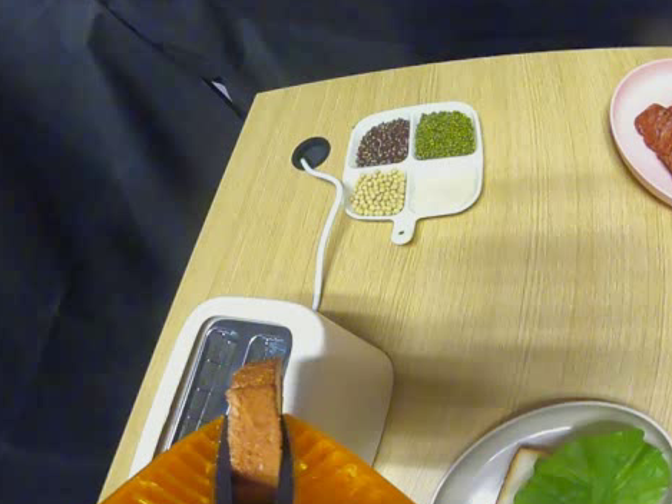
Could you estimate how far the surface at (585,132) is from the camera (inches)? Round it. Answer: Approximately 17 inches.
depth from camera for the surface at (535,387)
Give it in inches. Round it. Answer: Approximately 14 inches.
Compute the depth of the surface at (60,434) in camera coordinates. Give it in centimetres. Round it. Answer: Approximately 75 centimetres.
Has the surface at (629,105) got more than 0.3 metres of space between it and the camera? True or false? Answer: True.
